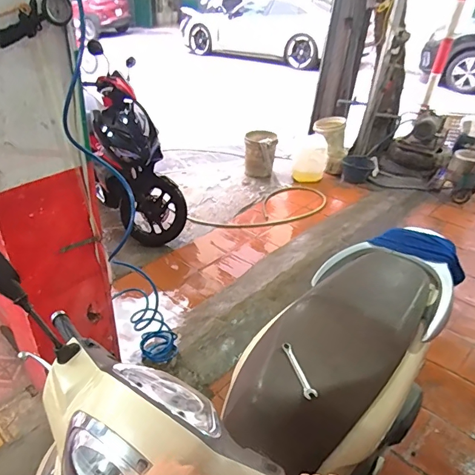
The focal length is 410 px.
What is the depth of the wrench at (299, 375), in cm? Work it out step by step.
Edge pixels: (284, 343), (313, 399)
Physical span parallel to the image plane: about 16.1 cm
Span in the image = sqrt((313 - 284)^2 + (399 - 343)^2) = 63 px
Depth = focal length * physical span / span in the image = 410 * 16.1 / 63 = 104.8 cm
